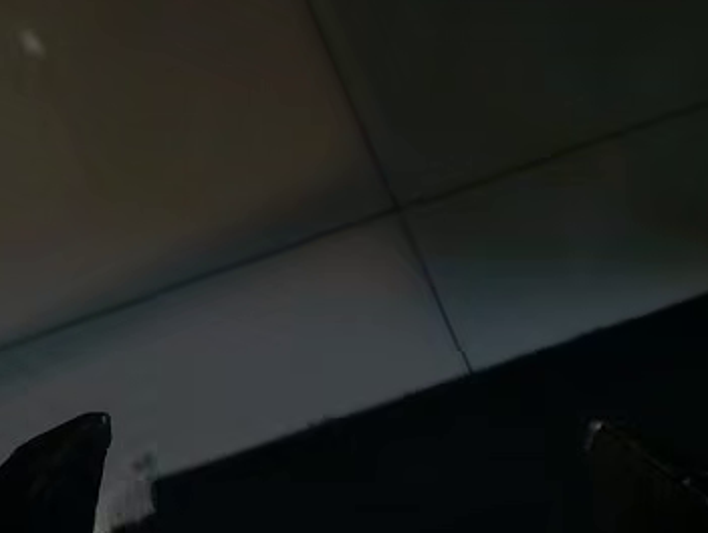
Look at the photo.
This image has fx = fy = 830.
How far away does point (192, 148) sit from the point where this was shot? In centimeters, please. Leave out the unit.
93.2
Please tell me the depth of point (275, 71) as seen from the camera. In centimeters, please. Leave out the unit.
97.1
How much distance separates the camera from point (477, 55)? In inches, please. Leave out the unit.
38.4
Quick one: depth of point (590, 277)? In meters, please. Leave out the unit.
0.871
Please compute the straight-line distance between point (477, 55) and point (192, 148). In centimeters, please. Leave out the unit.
34.3
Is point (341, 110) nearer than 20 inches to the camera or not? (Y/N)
N
